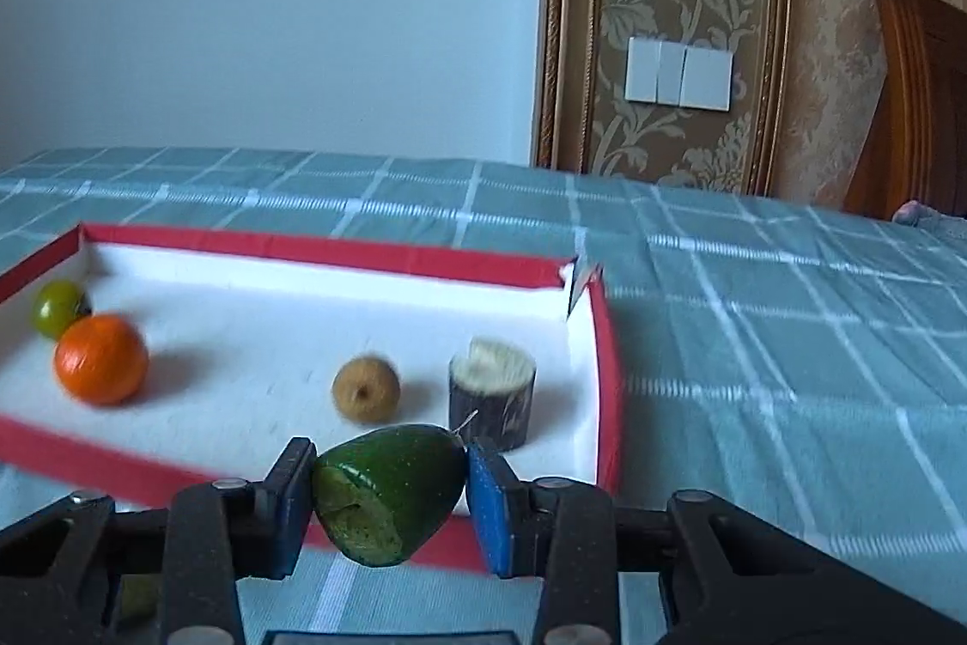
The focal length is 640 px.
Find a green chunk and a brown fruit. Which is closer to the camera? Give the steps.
Green chunk: at (385, 489), depth ≈ 11.0 cm
Brown fruit: at (365, 392), depth ≈ 26.1 cm
Comparison: 11.0 < 26.1
Closer: green chunk
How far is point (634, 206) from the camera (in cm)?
55.2
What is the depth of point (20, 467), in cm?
22.9
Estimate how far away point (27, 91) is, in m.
0.843
